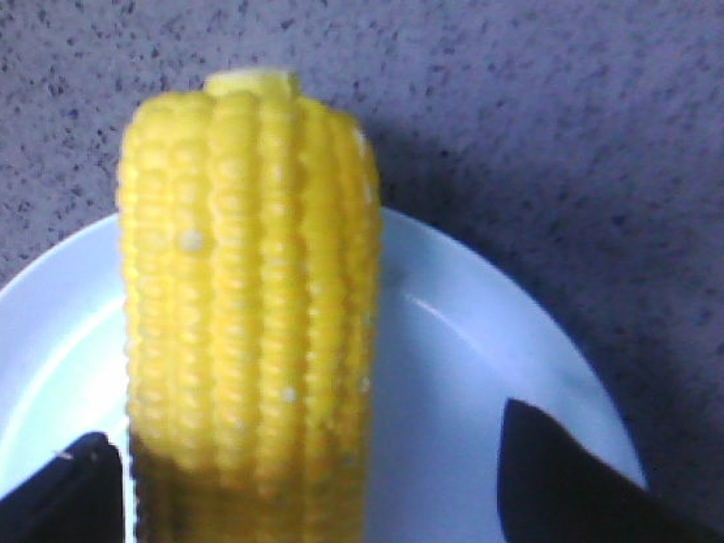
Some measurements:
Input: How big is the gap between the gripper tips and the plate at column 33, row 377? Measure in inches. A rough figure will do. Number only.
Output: 4
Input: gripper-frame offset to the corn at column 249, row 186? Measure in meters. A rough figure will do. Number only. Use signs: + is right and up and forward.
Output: -0.01, 0.05, 0.01
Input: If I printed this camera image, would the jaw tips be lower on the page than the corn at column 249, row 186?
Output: yes
